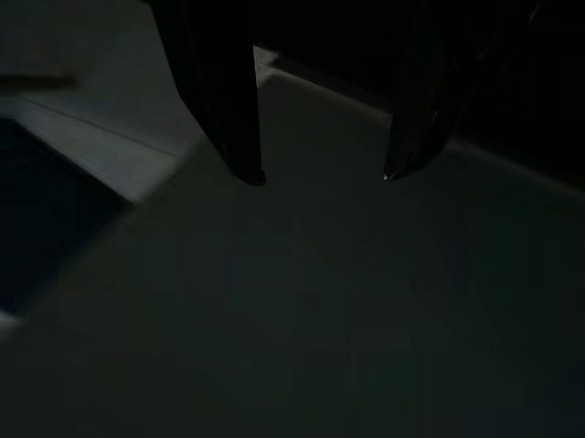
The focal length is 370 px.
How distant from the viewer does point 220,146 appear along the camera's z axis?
71mm

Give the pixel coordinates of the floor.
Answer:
[302,311]
